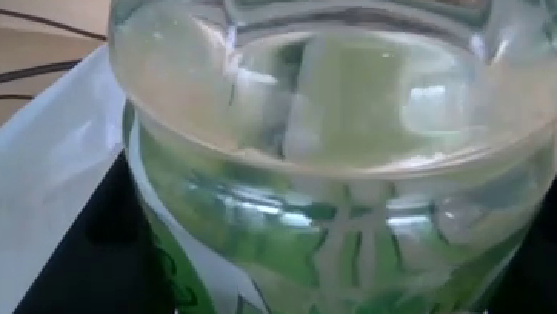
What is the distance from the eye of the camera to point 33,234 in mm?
159

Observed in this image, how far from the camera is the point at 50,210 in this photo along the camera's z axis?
0.531 ft

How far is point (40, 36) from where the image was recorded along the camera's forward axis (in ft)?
1.342

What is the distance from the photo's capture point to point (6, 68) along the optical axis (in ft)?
1.233

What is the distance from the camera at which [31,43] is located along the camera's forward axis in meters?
0.400
